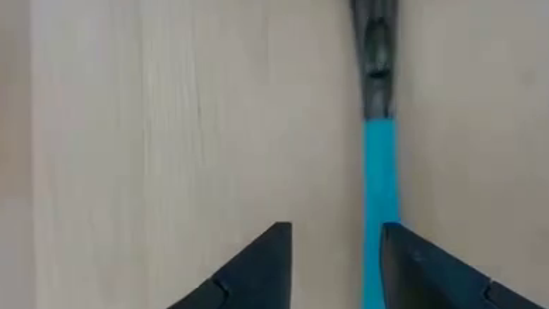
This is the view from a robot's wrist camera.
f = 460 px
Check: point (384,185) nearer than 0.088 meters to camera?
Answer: No.
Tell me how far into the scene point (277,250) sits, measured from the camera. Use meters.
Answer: 0.087
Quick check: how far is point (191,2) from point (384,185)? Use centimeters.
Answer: 9.2
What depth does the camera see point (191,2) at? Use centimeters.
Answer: 16.2
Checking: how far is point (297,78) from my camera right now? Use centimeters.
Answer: 15.2
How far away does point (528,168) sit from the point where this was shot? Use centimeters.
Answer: 13.3
